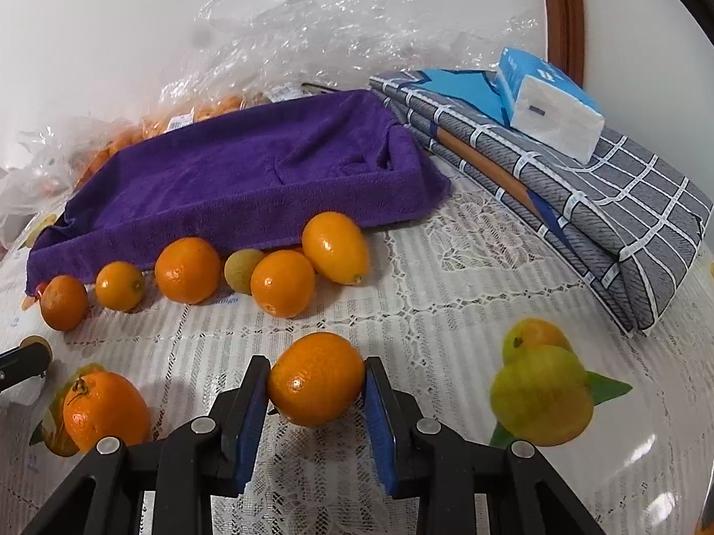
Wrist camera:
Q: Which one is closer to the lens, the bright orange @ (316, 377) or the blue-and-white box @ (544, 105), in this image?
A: The bright orange is nearer the lens.
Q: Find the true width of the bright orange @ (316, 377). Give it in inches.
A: The bright orange @ (316, 377): about 1.3 inches.
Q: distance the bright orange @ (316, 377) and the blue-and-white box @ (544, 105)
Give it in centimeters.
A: Best guess: 27.3 centimeters.
